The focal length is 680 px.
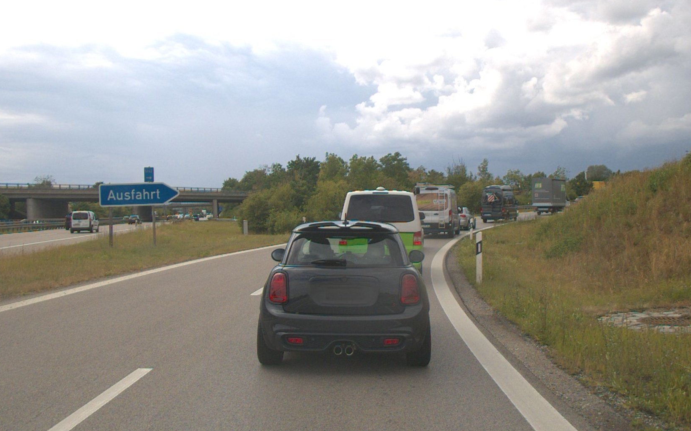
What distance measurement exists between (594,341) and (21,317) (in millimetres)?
7740

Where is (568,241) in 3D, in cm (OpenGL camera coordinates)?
(743, -81, -2262)

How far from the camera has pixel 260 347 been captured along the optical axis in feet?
25.3

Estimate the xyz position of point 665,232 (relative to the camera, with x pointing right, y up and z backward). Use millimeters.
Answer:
(7383, -372, -15630)

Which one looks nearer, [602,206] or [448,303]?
[448,303]

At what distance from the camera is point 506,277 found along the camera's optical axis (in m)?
15.6

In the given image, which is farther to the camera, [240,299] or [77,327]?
[240,299]

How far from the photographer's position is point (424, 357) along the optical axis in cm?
651

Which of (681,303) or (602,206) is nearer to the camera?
(681,303)

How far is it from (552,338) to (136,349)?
4.92 meters

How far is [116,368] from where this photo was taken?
265 inches

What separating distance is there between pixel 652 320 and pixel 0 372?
25.6ft

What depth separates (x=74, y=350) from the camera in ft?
24.8

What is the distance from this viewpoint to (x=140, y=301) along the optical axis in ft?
37.4

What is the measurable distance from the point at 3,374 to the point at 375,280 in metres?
3.58

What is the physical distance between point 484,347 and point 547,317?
52.1 inches

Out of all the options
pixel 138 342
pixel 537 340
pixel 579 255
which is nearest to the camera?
pixel 138 342

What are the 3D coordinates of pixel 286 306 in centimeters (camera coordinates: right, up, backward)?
(-57, -83, -648)

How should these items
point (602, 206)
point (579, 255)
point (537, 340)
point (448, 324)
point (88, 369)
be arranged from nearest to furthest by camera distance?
point (88, 369)
point (537, 340)
point (448, 324)
point (579, 255)
point (602, 206)

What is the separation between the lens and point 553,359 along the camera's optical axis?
7.50 metres

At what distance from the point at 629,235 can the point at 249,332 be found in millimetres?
12888

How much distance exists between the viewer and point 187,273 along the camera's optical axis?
16497 mm

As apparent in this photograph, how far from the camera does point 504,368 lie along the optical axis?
6779 mm
